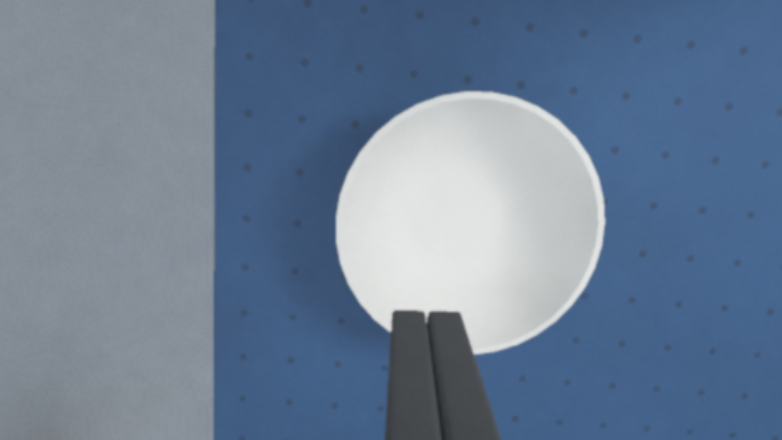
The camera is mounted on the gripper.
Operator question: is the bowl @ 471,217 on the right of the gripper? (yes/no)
Yes
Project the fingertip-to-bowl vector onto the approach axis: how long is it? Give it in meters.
Around 0.116 m
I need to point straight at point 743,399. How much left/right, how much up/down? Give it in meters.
Right by 0.234 m, down by 0.120 m
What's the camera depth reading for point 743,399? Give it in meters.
Around 0.288 m
